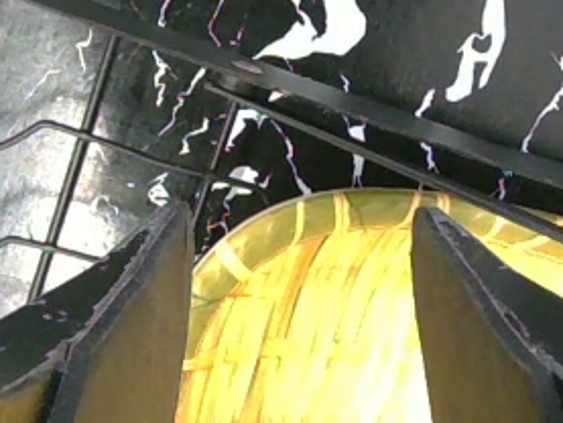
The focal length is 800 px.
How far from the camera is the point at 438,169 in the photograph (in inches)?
10.44

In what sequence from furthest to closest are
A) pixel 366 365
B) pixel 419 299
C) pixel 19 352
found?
1. pixel 366 365
2. pixel 419 299
3. pixel 19 352

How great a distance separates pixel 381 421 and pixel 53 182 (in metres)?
0.125

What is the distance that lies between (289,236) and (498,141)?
0.322 feet

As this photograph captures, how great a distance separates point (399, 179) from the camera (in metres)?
0.263

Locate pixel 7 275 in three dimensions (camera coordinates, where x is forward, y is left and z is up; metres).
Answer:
(0.255, 0.086, -0.019)

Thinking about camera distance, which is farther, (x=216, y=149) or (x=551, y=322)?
(x=216, y=149)

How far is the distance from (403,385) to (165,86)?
0.118 m

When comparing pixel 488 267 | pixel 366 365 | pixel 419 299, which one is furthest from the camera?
pixel 366 365

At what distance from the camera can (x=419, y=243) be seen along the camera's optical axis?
138mm

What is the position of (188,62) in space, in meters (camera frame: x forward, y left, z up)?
(0.243, 0.029, 0.046)

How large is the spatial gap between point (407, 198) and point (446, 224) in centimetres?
7.5

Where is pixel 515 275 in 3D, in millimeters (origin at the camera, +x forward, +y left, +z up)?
(106, -31, -8)

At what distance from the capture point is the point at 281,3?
0.241 m

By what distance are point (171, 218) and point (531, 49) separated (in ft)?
0.549

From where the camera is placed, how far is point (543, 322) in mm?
90

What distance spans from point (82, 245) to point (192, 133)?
0.049 metres

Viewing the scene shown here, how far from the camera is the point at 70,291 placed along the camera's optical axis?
0.336 feet

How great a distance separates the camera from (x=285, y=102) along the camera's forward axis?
0.823ft

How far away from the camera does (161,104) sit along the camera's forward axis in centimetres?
24.6

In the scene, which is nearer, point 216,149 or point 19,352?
point 19,352

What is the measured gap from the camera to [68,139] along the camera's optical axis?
245 millimetres

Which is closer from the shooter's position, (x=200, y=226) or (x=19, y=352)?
(x=19, y=352)
